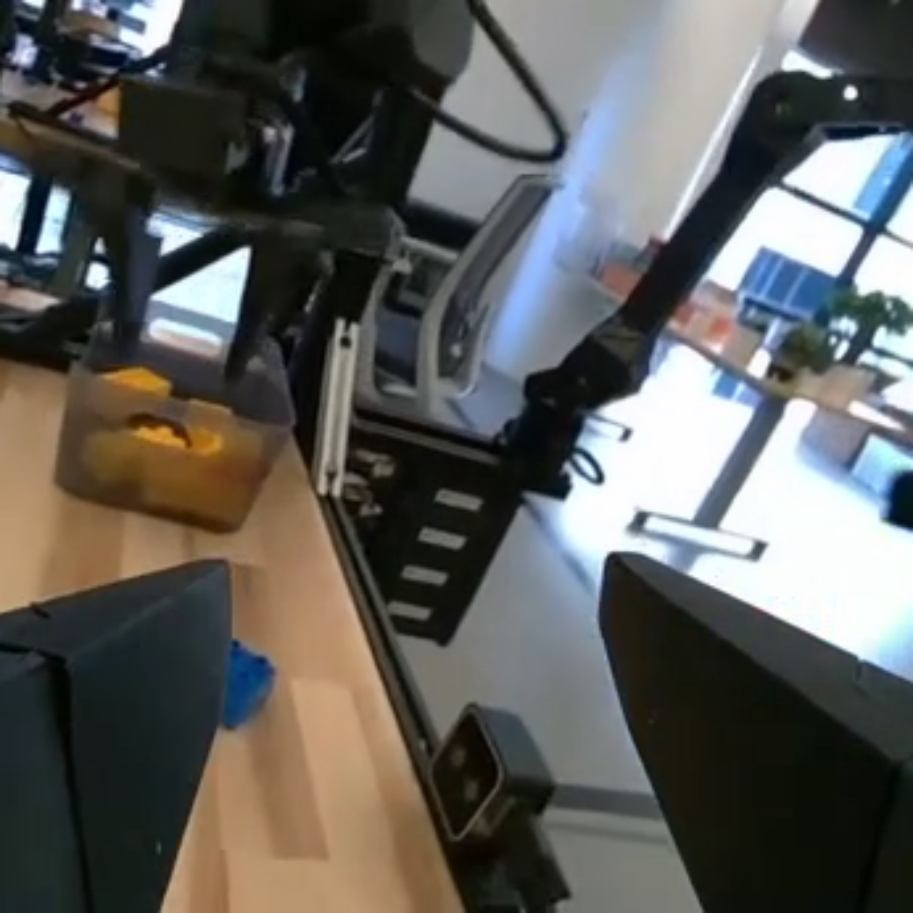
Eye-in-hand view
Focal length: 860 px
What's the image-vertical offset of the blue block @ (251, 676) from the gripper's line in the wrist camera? Should be 18.1 cm down.
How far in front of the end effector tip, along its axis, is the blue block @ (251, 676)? The blue block @ (251, 676): 24.1 cm.
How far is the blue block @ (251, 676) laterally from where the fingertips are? Roughly 5.2 cm left for the blue block @ (251, 676).
